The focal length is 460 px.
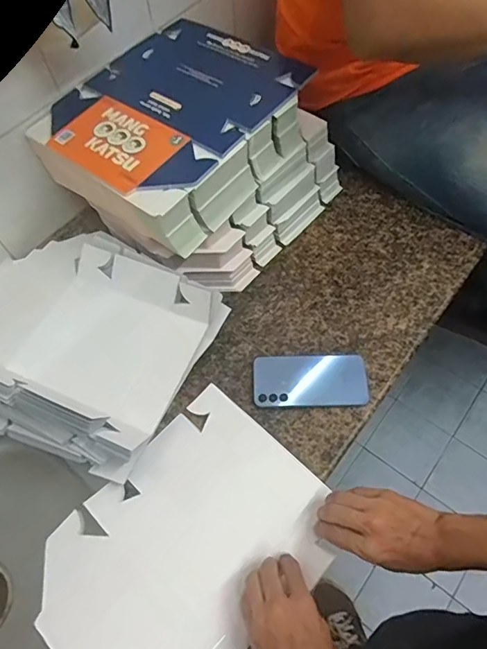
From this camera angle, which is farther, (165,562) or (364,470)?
(364,470)

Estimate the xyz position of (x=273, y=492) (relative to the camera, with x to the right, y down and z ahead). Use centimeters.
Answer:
(3.9, 21.7, 59.7)

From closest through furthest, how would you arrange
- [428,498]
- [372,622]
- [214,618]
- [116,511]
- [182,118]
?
[214,618], [116,511], [182,118], [372,622], [428,498]

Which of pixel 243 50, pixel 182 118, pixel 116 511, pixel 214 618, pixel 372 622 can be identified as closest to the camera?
pixel 214 618

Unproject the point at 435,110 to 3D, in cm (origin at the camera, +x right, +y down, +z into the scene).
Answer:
(28.0, -31.2, 67.7)

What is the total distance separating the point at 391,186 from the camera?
805 millimetres

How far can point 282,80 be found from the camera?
2.245 feet

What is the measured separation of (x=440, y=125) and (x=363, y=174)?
167 millimetres

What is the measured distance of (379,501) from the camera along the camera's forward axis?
516mm

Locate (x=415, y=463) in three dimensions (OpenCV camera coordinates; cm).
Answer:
(51.2, 41.5, 138.4)

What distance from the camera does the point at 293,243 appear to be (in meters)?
0.788

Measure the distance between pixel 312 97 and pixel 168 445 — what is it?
1.986 feet

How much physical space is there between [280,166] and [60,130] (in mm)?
327

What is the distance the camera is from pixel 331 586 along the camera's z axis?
1214 millimetres

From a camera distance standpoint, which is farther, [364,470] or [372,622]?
[364,470]

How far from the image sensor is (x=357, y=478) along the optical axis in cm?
140.4

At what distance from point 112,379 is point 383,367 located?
38.4 cm

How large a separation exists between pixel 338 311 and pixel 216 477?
30.5 centimetres

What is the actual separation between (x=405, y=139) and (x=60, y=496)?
2.605 feet

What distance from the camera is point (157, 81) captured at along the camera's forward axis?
700 mm

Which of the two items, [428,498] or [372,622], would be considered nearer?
[372,622]

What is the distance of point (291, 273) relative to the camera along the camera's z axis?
758 millimetres

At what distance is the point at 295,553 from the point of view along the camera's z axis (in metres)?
0.548
